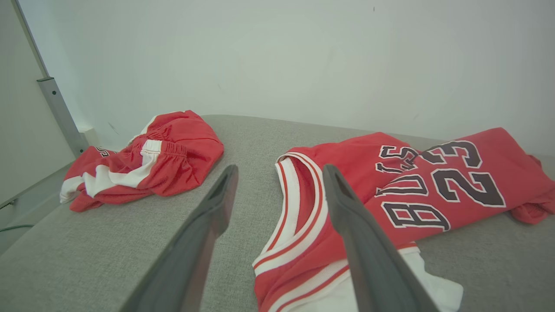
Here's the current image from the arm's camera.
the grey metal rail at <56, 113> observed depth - 0.678 metres.
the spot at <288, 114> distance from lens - 0.657 metres.
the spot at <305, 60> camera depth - 0.574 metres.
